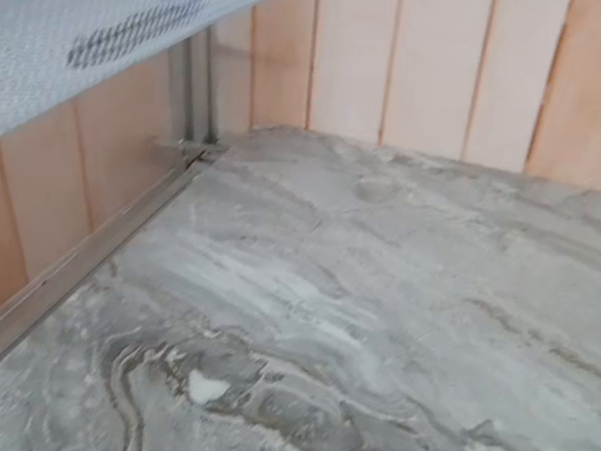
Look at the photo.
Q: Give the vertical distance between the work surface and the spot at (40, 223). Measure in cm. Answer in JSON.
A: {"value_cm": 1.5}
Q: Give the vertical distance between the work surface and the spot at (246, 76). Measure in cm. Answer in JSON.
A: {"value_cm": 3.6}
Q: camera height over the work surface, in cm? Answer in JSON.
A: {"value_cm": 21.1}
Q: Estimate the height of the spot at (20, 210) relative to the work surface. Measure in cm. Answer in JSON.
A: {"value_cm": 2.9}
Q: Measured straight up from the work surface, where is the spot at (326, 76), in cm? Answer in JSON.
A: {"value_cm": 4.7}
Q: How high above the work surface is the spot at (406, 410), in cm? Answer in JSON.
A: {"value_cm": 0.0}
